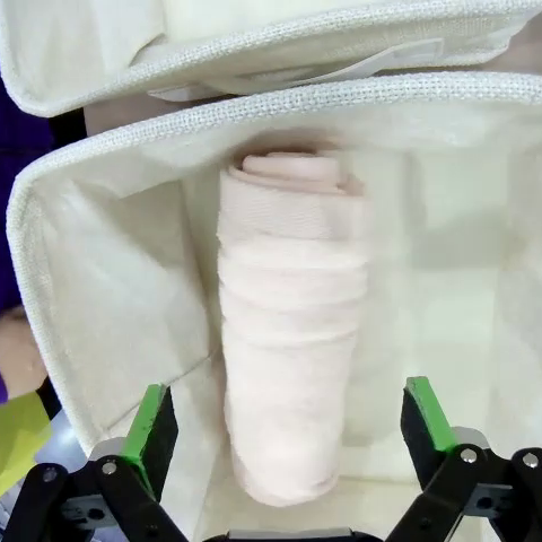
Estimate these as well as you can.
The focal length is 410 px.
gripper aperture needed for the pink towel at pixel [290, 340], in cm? about 7.1 cm
